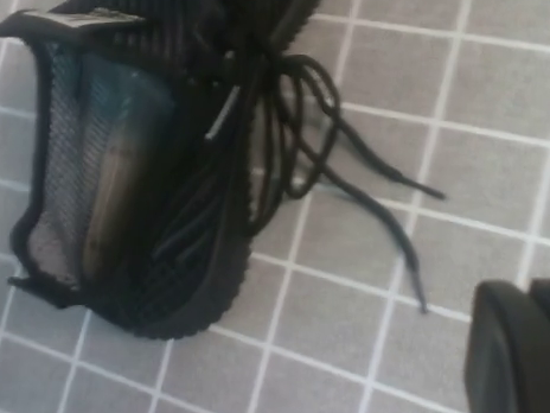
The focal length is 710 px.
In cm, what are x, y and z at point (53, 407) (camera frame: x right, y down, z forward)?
(-11.2, 10.2, 36.1)

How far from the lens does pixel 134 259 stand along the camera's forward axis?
0.307 m

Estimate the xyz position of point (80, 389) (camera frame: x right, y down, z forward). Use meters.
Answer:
(-0.098, 0.092, 0.358)

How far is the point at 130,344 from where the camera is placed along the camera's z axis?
1.154 feet

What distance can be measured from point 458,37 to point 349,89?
0.171 feet

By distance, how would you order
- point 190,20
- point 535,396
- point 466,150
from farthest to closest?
point 466,150 → point 190,20 → point 535,396

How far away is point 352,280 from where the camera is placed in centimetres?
32.1

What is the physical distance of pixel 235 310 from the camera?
0.337m

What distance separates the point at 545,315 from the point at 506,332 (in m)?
0.011

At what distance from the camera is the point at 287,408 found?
0.324 metres

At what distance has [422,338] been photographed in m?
0.309

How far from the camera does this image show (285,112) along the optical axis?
334 millimetres

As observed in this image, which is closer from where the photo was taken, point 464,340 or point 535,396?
point 535,396

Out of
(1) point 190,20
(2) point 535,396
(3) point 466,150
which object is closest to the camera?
(2) point 535,396

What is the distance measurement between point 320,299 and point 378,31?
126 mm

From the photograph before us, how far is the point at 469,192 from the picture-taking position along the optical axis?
310 millimetres

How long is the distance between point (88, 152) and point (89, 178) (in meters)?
0.011

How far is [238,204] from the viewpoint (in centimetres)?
32.0

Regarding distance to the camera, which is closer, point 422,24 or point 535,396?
point 535,396

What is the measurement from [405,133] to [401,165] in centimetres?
1.5

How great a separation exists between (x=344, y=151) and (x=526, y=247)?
0.088m

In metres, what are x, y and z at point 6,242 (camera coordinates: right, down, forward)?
(-0.145, 0.020, 0.381)

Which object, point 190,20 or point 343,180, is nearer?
point 190,20
